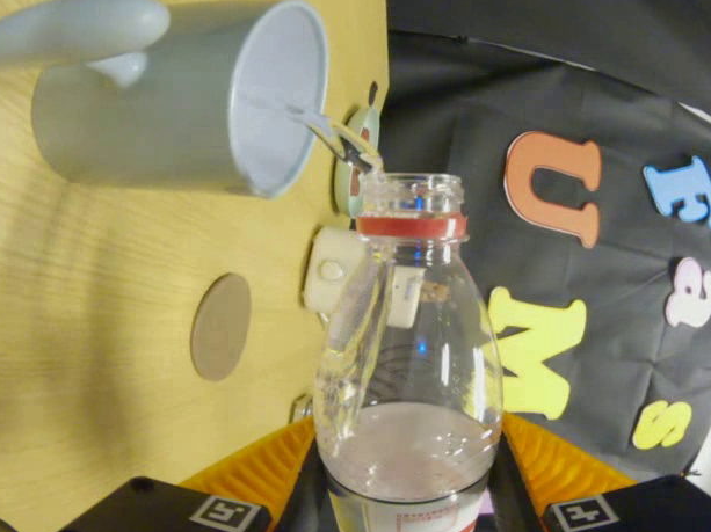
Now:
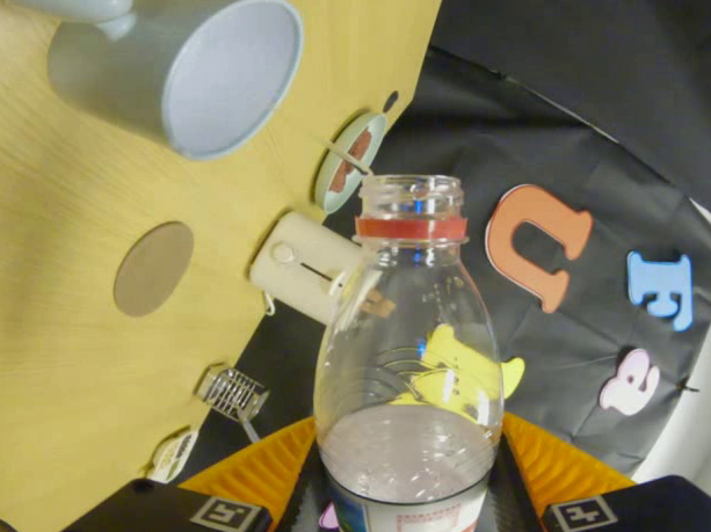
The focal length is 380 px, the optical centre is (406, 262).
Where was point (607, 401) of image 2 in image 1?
[674, 318]
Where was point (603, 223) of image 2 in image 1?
[610, 147]
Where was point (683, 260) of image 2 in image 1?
[695, 161]
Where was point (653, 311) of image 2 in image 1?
[686, 217]
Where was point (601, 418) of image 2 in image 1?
[674, 337]
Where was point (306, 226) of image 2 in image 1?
[341, 237]
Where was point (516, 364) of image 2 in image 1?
[577, 307]
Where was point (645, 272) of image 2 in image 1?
[665, 183]
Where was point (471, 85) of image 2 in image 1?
[438, 55]
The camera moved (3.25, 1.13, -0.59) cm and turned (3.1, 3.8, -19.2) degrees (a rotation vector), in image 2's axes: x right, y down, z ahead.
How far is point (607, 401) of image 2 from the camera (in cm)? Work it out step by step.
Match in image 1: (674, 318)
Lens distortion: too large to triangulate
Depth by eye ≈ 101.4 cm
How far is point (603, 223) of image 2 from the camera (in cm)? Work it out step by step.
Match in image 1: (610, 147)
Lens distortion: too large to triangulate
Depth by eye ≈ 109.1 cm
